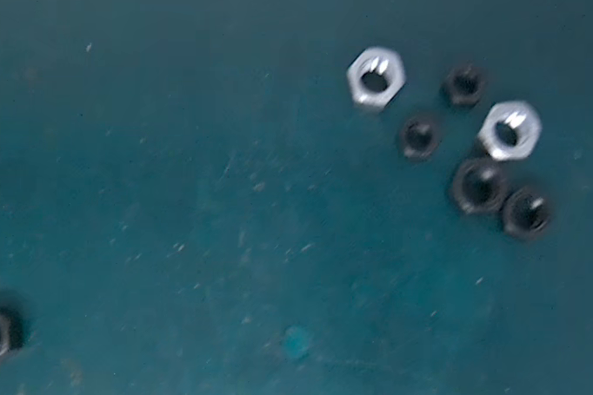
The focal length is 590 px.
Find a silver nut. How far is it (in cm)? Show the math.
Position in the image: (376, 70)
Edge pixels: (353, 100), (397, 55)
Size in the image = √((397 − 353)² + (100 − 55)²) = 63 px
Actual size ≈ 2.9 cm
Distance = focal length × actual size ÷ size in the image = 590 × 2.9 ÷ 63 = 27.2 cm
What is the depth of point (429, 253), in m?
0.280
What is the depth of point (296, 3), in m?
0.296
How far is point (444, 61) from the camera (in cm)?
28.6
